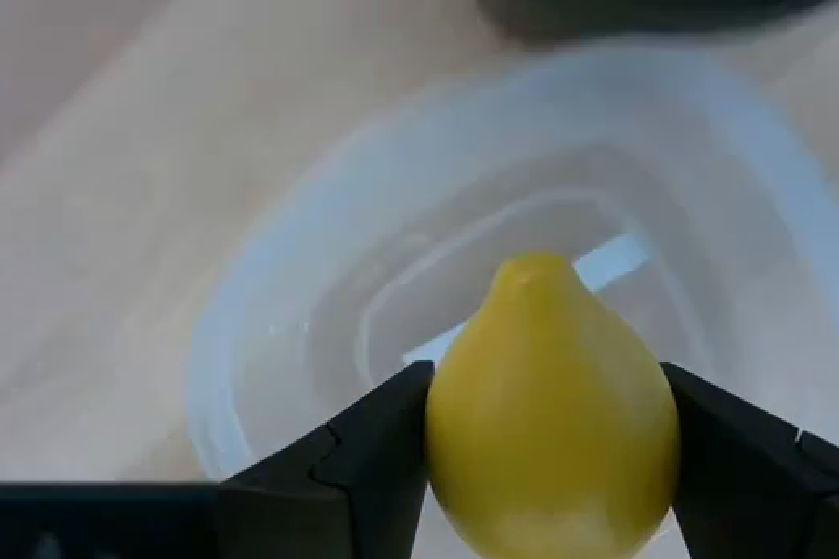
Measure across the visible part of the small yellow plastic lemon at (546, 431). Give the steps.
Real size ≈ 4.4 cm
Edges: (451, 523), (641, 340)
Apparent size = √((641 − 451)² + (523 − 340)²) = 264 px
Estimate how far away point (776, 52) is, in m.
0.17
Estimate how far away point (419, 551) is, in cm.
18.9
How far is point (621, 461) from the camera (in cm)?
8.0
